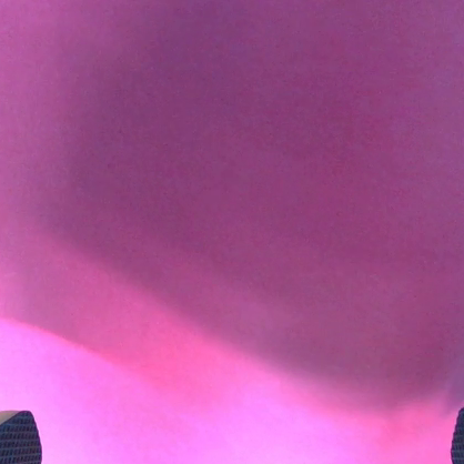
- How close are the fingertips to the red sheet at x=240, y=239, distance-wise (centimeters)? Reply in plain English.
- The distance separating the red sheet from the fingertips is 4.5cm.
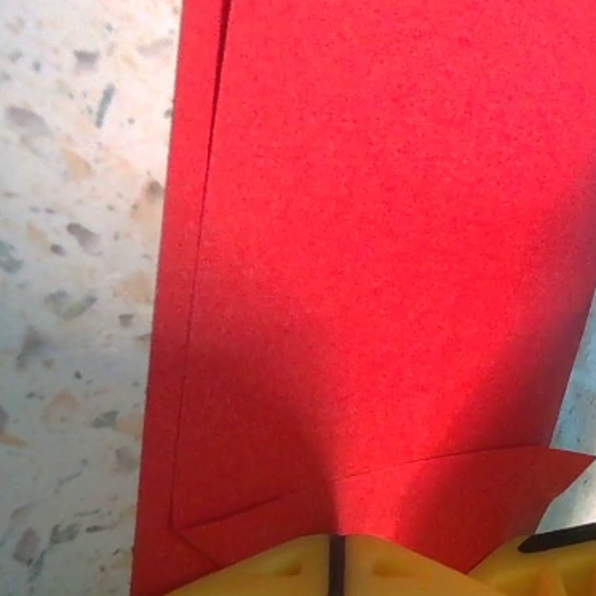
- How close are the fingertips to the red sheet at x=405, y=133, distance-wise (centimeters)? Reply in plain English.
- The distance separating the red sheet from the fingertips is 6.3cm.
